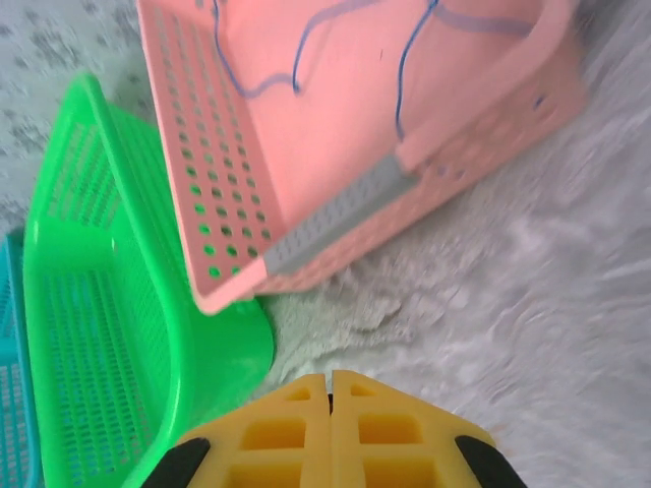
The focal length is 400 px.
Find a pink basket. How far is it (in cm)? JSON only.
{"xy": [292, 183], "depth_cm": 29.5}
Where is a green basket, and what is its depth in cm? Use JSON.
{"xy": [134, 368], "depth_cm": 42.3}
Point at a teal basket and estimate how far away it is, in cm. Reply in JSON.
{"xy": [18, 449], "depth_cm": 54.6}
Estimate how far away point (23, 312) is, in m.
0.437
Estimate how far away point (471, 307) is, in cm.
20.0
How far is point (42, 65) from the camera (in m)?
0.442
